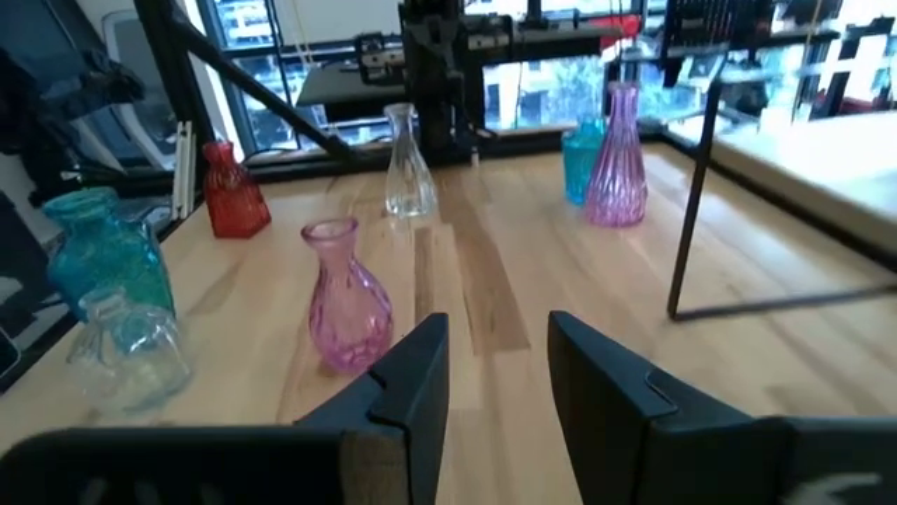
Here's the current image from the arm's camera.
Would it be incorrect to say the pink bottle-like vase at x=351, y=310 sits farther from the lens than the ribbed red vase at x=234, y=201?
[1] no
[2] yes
2
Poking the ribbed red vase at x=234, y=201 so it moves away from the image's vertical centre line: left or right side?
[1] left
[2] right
2
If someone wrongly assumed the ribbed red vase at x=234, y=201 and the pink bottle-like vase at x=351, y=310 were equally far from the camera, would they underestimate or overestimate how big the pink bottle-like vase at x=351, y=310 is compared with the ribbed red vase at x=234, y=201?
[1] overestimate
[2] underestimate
1
